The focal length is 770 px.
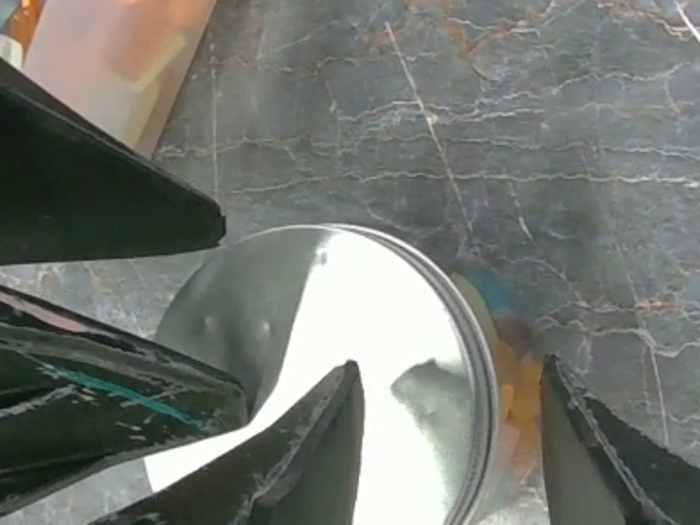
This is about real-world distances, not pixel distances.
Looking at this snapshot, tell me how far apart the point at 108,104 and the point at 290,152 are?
6.3 cm

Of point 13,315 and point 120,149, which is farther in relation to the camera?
point 120,149

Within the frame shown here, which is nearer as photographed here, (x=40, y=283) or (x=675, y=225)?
(x=675, y=225)

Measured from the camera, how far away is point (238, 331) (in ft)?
0.57

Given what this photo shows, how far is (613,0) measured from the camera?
0.674ft

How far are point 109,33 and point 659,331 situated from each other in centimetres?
19.2

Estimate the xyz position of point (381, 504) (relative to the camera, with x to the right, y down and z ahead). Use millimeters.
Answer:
(7, 48, 151)

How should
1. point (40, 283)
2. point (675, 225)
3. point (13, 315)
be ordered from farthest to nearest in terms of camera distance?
point (40, 283)
point (675, 225)
point (13, 315)

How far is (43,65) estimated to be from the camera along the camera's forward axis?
25.1 cm

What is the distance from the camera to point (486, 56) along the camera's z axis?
225mm

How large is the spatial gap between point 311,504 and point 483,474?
60 millimetres

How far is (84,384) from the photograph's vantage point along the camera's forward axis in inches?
5.98

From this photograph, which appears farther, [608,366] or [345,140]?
[345,140]

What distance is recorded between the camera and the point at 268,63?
269mm

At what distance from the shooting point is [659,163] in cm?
19.5

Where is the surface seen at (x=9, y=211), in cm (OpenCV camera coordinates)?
(-8.3, -1.2, 20.5)

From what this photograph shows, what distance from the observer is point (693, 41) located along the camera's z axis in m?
0.19

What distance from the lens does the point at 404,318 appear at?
15.1 centimetres

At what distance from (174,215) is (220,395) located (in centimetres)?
6.9

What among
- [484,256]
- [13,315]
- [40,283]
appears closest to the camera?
[13,315]

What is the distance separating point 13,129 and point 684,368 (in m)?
0.17

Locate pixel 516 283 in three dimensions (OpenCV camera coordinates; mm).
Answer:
(48, 6, 214)
